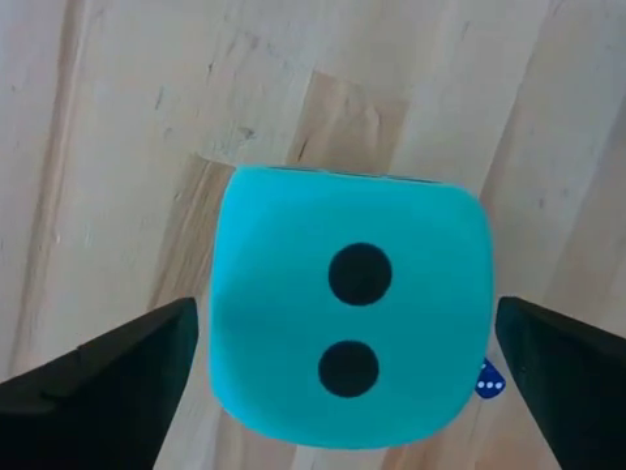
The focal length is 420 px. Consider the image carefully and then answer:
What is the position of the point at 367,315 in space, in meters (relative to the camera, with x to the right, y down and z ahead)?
(0.014, 0.021, 0.112)

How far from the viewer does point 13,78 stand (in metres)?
0.174

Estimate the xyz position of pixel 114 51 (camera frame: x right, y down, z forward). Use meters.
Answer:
(-0.082, -0.076, 0.173)

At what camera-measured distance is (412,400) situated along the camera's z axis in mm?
117

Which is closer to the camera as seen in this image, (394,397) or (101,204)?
(394,397)

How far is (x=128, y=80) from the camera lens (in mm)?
176

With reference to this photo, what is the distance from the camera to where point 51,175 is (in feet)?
0.594

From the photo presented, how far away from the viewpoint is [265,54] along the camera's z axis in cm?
17.6

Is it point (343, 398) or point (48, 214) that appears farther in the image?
point (48, 214)

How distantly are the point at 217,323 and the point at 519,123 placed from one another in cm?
15.4

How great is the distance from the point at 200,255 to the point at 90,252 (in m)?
0.049

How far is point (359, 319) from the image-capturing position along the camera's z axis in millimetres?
113

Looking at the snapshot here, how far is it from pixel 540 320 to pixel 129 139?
6.55 inches

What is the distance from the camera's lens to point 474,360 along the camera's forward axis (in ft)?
0.379

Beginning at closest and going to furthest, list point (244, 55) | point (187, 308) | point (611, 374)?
point (611, 374), point (187, 308), point (244, 55)

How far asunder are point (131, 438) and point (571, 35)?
213 millimetres

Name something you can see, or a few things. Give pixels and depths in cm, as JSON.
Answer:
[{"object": "teal die", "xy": [347, 320], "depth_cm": 11.2}]

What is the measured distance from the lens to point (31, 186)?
0.595ft
